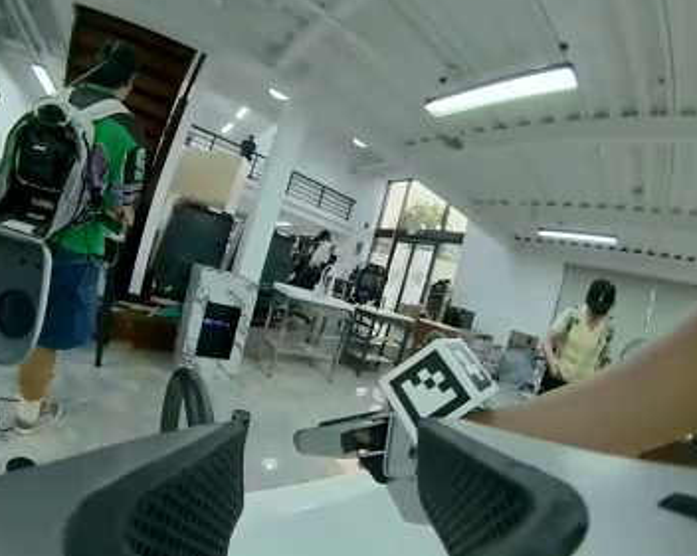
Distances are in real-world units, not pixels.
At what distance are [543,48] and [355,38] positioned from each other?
1344 millimetres

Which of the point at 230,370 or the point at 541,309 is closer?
the point at 230,370

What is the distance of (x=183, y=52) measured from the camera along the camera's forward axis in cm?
226.2

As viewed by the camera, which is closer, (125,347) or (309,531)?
(309,531)

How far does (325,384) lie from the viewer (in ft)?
9.16

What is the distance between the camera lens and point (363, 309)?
332.3 cm

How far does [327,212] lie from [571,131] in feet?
12.38

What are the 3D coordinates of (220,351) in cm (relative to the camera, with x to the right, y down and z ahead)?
(-98.1, 56.8, 213.1)

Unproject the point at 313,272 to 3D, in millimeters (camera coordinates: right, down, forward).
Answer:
(-422, -74, 3604)

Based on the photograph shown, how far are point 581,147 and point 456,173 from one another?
5.728ft

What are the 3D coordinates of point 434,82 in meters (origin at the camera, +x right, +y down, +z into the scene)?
(0.793, -1.765, 2.368)

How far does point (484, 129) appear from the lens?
2818 mm

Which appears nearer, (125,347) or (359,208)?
(125,347)

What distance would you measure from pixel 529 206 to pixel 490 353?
2719 mm

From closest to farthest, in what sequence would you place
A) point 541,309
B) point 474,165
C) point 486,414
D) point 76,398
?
point 486,414 < point 76,398 < point 474,165 < point 541,309

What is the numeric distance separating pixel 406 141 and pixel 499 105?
4.615 feet

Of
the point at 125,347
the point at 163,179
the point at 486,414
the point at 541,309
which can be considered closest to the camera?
the point at 486,414

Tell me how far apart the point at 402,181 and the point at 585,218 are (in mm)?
2979

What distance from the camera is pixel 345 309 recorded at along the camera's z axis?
286.5 centimetres

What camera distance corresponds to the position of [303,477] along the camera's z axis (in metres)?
1.36

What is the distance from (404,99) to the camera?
2765 mm

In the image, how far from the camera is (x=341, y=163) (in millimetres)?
5149

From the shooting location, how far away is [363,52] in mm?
2236
